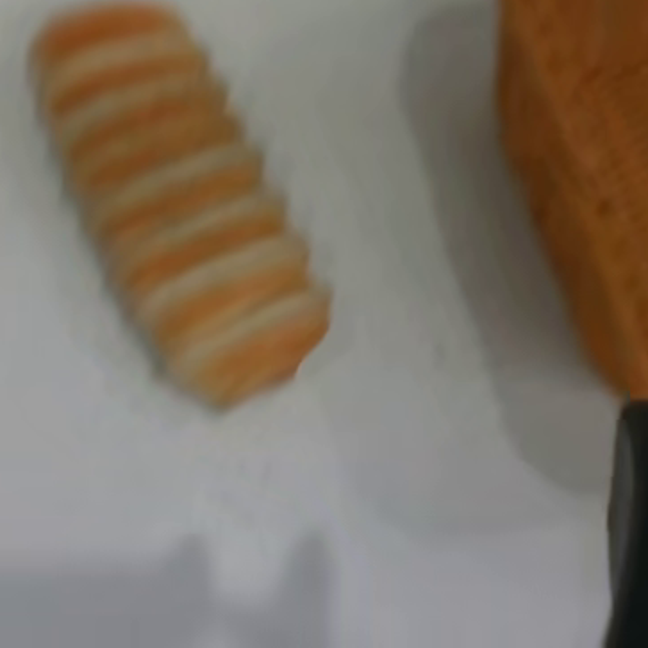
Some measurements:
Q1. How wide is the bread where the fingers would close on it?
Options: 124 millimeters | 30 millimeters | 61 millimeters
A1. 61 millimeters

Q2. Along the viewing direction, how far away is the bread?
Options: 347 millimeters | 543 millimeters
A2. 347 millimeters

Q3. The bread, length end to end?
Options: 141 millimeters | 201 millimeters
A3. 141 millimeters

